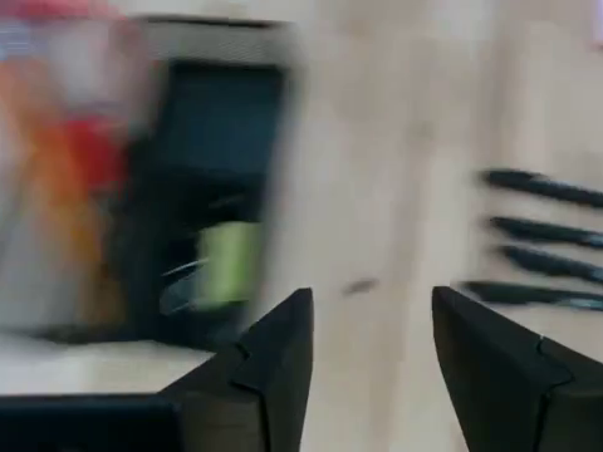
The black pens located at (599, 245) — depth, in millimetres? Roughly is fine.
approximately 243 millimeters

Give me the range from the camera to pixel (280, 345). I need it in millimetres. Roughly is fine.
approximately 73 millimeters

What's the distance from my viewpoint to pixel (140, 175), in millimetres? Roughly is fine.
approximately 271 millimeters

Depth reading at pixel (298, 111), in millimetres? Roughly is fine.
approximately 298 millimeters

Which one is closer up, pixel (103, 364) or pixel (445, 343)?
pixel (445, 343)

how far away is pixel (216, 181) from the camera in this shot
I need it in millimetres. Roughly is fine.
approximately 285 millimeters

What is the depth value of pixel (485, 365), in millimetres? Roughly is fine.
approximately 73 millimeters

